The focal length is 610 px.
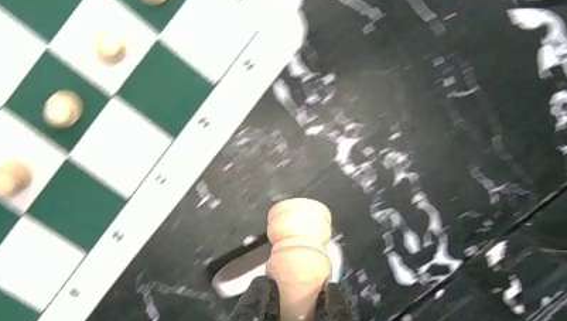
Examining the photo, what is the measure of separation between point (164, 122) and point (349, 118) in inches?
3.97

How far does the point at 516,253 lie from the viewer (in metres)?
0.386

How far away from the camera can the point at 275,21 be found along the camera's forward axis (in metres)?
0.325

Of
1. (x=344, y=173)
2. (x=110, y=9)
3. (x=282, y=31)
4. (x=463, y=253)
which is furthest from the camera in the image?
(x=463, y=253)

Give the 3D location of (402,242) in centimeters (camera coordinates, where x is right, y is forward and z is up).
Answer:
(7.2, 36.3, -5.0)

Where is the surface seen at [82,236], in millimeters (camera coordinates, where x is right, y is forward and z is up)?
(-102, 315, -40)

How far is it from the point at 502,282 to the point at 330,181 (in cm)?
14.0

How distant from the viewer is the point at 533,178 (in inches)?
14.96

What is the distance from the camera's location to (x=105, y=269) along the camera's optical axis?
320 millimetres

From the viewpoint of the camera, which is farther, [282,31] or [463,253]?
[463,253]

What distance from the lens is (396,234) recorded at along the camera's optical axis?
0.362 meters

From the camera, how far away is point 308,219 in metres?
0.151

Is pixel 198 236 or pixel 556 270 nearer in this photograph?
pixel 198 236

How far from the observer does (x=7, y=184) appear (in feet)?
0.987

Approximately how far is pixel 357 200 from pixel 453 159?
65 mm

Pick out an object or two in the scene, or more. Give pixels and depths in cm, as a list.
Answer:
- tan pawn (299, 248): 14.7 cm

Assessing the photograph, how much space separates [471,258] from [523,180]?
0.193 feet

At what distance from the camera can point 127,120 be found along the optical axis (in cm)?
31.2
